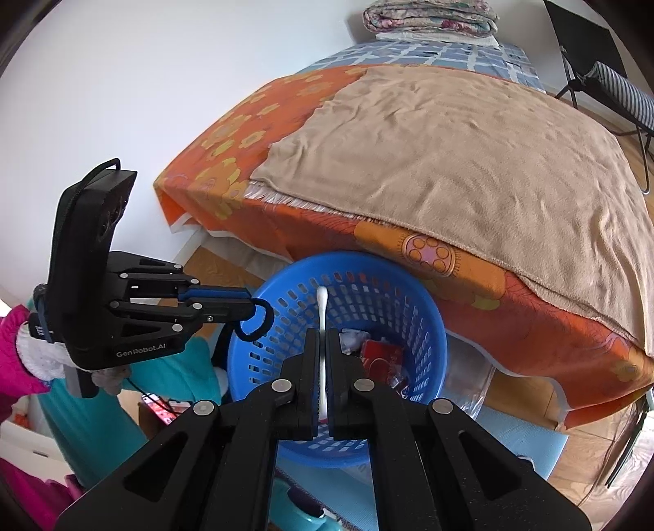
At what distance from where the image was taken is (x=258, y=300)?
19.9cm

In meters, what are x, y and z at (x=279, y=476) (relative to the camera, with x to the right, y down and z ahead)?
(-0.087, 0.425, 0.388)

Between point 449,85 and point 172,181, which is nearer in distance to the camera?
point 449,85

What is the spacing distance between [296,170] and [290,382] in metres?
0.312

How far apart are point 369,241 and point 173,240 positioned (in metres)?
0.786

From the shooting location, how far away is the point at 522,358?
23.3cm

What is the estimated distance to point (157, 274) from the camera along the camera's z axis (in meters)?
0.174

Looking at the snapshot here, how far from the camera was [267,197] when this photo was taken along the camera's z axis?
1.095ft

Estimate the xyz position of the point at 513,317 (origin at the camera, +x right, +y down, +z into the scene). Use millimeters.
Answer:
(187, 46, 191)

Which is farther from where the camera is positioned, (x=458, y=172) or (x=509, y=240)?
(x=458, y=172)

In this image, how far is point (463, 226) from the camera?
213mm

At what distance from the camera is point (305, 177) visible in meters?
0.319

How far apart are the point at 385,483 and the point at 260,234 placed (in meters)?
0.420

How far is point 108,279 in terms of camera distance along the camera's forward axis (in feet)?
0.447

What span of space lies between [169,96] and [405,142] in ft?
2.491

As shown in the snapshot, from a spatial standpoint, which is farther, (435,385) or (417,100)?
(417,100)

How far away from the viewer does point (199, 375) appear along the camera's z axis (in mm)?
395
